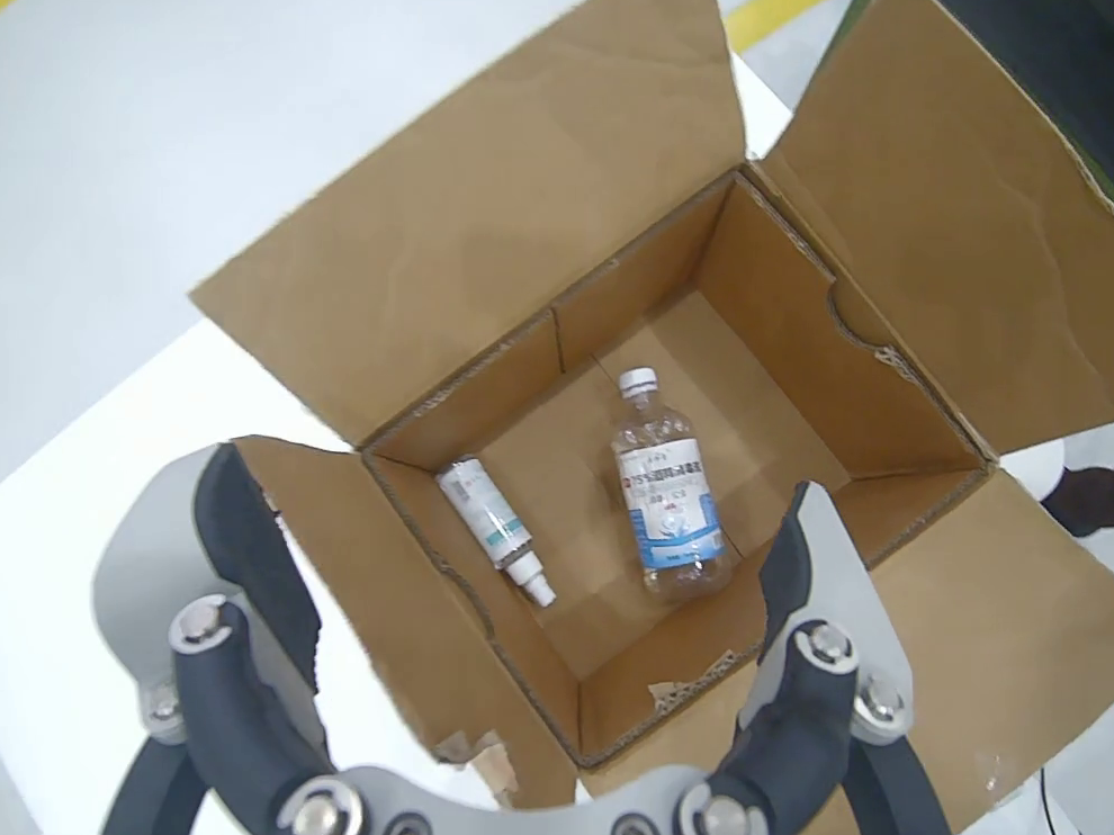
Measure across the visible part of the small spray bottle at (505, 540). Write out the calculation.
True size ≈ 13.7 cm
Endpoints: (453, 465), (550, 605)
Size in the image = √((550 - 453)² + (605 - 465)²) = 170 px
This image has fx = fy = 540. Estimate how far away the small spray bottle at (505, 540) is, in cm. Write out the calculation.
Depth = focal length · true size / size in the image = 540 · 13.7 / 170 = 43.5 cm
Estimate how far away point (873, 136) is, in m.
0.26
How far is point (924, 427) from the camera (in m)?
0.33
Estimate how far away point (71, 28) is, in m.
1.30
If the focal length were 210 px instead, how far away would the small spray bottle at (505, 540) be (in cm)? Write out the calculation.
Depth = focal length · true size / size in the image = 210 · 13.7 / 170 = 16.9 cm
